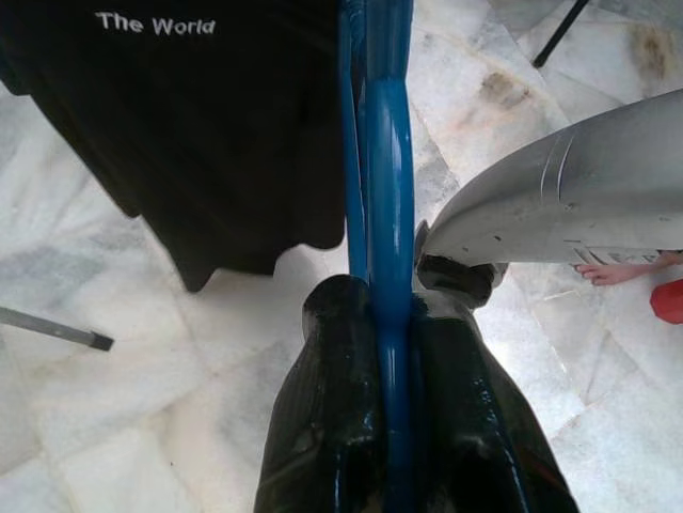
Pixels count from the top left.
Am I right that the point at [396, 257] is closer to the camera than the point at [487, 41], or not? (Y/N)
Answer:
Y
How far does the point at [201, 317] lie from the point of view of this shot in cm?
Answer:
Close to 79.8 cm.
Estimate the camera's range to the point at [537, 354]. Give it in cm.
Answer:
I'd estimate 87.0 cm.
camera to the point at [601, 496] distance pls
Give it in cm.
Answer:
I'd estimate 81.5 cm.
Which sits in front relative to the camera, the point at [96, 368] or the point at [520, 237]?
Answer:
Looks like the point at [520, 237].
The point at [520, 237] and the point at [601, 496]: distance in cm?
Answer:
Close to 77.3 cm.
